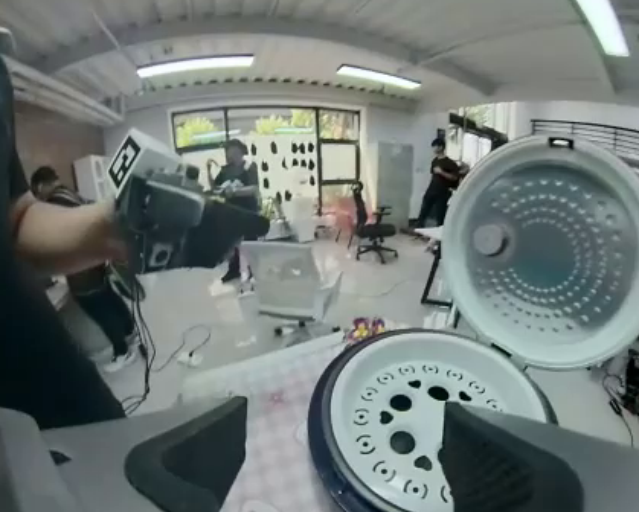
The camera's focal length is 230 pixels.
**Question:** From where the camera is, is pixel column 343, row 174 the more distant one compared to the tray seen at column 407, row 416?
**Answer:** yes

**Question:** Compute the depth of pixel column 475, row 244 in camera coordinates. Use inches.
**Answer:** Depth: 10.6 inches.

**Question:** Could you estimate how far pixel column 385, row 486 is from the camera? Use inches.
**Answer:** Depth: 4.5 inches.

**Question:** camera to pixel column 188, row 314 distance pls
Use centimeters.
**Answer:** Pixel column 188, row 314 sits about 229.7 centimeters away.

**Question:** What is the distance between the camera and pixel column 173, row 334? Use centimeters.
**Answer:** 198.1 centimeters or so.

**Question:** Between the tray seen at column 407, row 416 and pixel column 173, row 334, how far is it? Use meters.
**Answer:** I'd say 2.409 meters.

